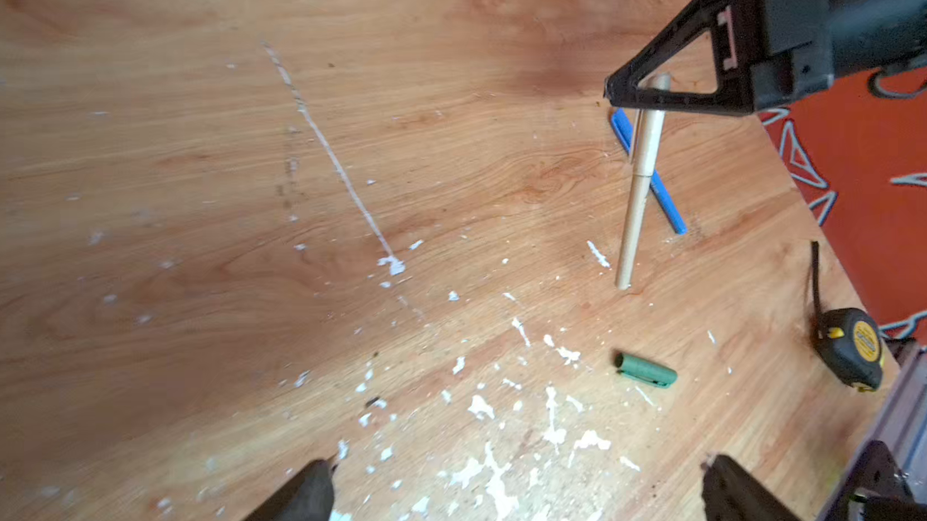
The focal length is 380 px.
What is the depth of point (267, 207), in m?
0.23
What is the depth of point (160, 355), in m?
0.19
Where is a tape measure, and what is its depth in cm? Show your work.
Pixel: (853, 347)
Endpoints: (813, 342), (856, 308)
Apparent size = √((856 − 813)² + (342 − 308)²) = 55 px
Actual size ≈ 5.7 cm
Depth = focal length × actual size / apparent size = 380 × 5.7 / 55 = 39.4 cm
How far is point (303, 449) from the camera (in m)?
0.21
